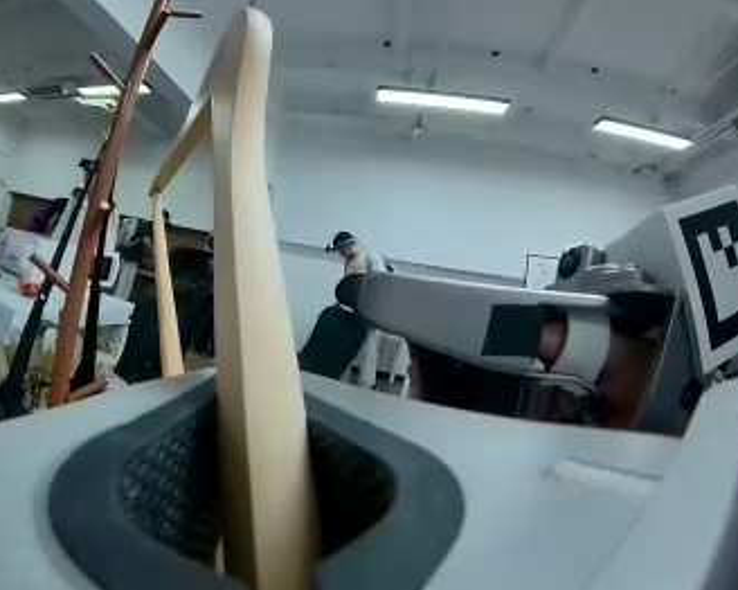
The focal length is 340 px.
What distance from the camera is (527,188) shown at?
433.2 centimetres

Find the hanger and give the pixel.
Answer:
(255,289)

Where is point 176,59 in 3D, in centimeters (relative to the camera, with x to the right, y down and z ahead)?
(-105.1, -138.0, 144.7)

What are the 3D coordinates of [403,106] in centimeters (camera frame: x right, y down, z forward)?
(51.6, -208.6, 364.7)

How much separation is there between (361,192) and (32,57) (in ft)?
16.219

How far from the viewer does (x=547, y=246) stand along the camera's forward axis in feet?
14.489

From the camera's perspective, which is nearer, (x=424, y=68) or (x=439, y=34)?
(x=439, y=34)

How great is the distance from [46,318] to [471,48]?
375.5cm

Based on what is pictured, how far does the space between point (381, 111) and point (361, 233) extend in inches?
59.11

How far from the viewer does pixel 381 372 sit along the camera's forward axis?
4272 millimetres

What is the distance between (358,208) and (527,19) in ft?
8.834

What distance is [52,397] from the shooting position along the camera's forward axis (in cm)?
42.3

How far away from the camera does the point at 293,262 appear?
14.007 feet

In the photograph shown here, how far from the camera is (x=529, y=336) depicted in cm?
14.7

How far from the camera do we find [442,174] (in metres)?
4.250

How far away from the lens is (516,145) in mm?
4267

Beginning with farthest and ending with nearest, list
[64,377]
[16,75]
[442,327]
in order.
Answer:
1. [16,75]
2. [64,377]
3. [442,327]

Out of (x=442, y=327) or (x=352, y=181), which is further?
(x=352, y=181)

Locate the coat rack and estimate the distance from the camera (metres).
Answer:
(102,199), 0.429 metres
